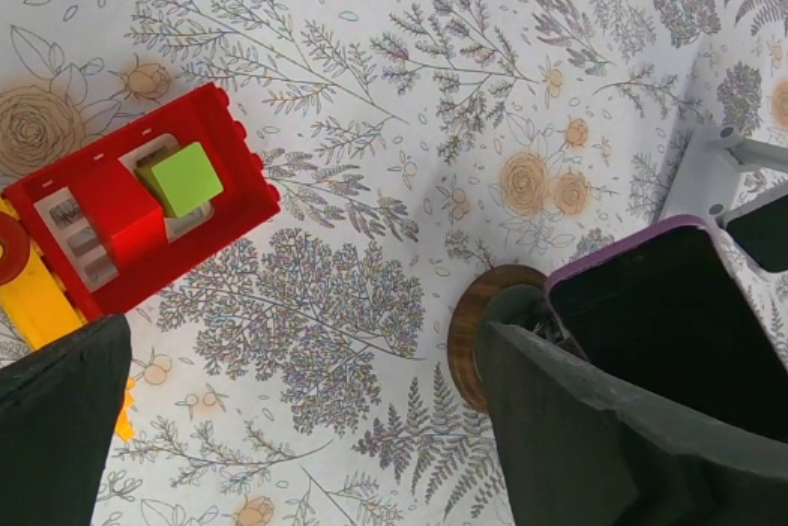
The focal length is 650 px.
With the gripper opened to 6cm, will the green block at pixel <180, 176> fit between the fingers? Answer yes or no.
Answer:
yes
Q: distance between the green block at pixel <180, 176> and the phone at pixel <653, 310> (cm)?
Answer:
approx 21.4cm
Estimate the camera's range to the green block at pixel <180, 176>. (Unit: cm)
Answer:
Around 27.5cm.
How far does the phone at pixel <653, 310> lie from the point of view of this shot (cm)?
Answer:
It's roughly 28.1cm from the lens.
